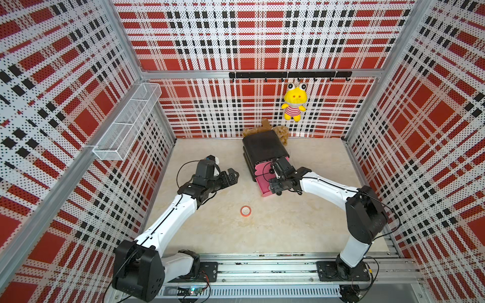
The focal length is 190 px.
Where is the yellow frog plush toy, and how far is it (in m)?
(295, 96), 0.935 m
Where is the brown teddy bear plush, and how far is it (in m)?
(282, 132), 1.154 m
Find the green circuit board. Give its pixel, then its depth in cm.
(180, 291), 73.8 cm
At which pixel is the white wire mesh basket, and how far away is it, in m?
(115, 145), 0.697 m
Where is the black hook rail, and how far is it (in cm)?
(331, 74), 90.8 cm
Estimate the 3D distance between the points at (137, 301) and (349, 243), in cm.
80.1
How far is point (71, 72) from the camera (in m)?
0.58
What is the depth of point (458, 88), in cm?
60.3
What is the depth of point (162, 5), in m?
0.72
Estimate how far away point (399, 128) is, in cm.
84.6
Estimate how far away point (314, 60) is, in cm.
88.6
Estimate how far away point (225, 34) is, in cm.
79.9
